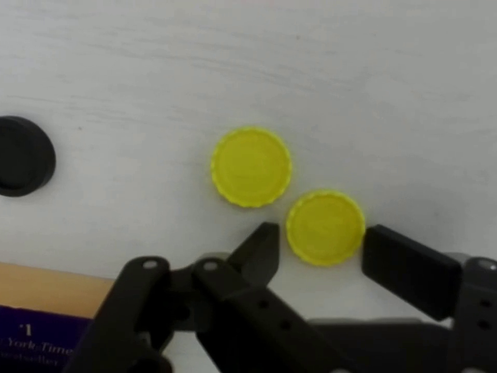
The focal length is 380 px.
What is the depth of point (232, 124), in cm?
14.5
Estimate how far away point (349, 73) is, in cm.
13.8
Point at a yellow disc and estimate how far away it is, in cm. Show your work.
Location: (326, 228)
Edge pixels: (285, 228), (365, 228)
Apparent size = 365 - 285 = 80 px
Real size ≈ 3.2 cm
Depth = focal length * real size / apparent size = 380 * 3.2 / 80 = 15.2 cm
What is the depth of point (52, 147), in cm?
15.1
